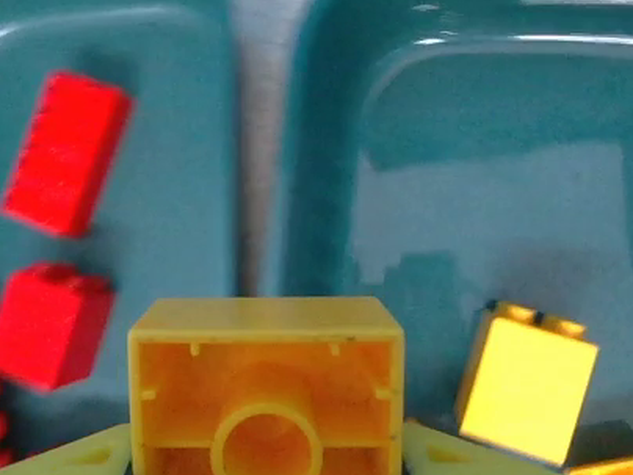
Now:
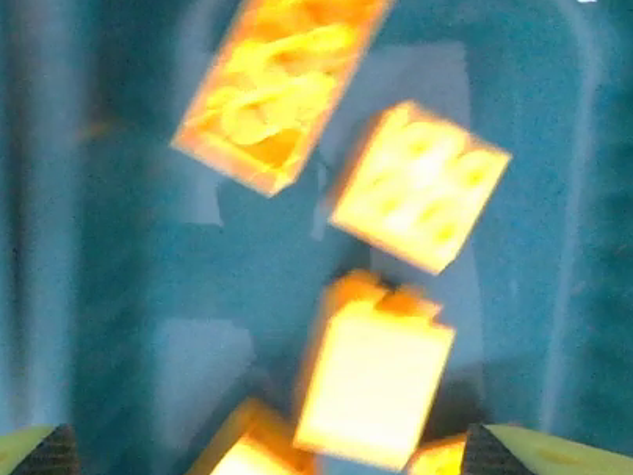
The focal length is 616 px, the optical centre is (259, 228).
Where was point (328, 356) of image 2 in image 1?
[487, 361]
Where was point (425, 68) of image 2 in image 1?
[566, 130]
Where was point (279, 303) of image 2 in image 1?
[441, 329]
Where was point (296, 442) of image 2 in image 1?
hidden
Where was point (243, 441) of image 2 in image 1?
hidden
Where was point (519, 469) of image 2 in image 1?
on the gripper
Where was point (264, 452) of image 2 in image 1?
hidden
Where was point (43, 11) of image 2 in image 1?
[255, 100]
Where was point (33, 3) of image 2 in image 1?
[249, 95]
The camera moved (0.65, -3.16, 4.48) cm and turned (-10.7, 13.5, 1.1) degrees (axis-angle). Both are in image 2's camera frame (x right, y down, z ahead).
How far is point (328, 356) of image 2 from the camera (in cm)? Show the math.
Match in image 1: (487, 361)
Lens distortion: small
Corrected for the turn = (487, 361) rotated by (10.7, -13.5, -1.1) degrees = (330, 237)
Disparity in y = 237 − 356 = -119 px
Pixels from centre = 237 − 228 = 9 px
Depth = (focal length × move down − pixels from centre × move ahead) ÷ disparity = (616 × (-3.16) − 9 × 4.48) ÷ (-119) = (-1946.56 − 40.32) ÷ (-119) = -1986.88 ÷ (-119) = 16.7 cm
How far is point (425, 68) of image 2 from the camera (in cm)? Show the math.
Match in image 1: (566, 130)
Lens distortion: small
Corrected for the turn = (566, 130) rotated by (10.7, -13.5, -1.1) degrees = (408, 16)
Disparity in y = 16 − 68 = -52 px
Pixels from centre = 16 − 228 = -212 px
Depth = (focal length × move down − pixels from centre × move ahead) ÷ disparity = (616 × (-3.16) − (-212) × 4.48) ÷ (-52) = (-1946.56 − (-949.76)) ÷ (-52) = -996.8 ÷ (-52) = 19.2 cm
